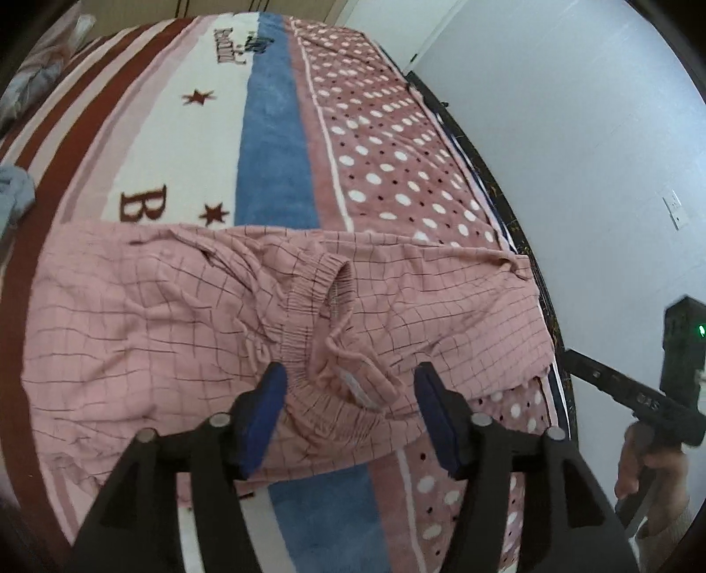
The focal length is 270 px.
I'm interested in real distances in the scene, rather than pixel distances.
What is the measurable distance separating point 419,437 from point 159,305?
220 mm

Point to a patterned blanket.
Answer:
(379, 145)

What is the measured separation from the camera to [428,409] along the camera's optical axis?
0.298ft

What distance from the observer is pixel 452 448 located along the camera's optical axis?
0.216 feet

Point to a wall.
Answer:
[573, 132]

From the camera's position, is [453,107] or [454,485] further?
[453,107]

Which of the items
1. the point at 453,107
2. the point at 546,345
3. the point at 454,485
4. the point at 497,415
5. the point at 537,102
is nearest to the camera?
the point at 454,485

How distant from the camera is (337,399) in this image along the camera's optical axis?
0.170m

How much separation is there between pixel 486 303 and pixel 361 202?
17.3 centimetres

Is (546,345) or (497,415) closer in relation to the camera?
(497,415)

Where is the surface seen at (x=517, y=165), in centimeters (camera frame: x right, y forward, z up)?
(107.3, 134.1, 84.2)

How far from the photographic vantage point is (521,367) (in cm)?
26.3

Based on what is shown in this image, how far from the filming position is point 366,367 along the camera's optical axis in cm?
17.4

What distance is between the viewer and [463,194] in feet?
1.224

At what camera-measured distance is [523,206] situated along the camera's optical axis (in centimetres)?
138.3

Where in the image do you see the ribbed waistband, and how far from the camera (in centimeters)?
[317, 299], 17.9 centimeters

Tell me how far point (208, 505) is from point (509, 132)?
2.014 metres

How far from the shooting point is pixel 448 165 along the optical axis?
395 mm

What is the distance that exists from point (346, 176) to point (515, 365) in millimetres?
290

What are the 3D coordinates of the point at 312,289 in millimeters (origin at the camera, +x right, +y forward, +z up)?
(-25, 179, 5)
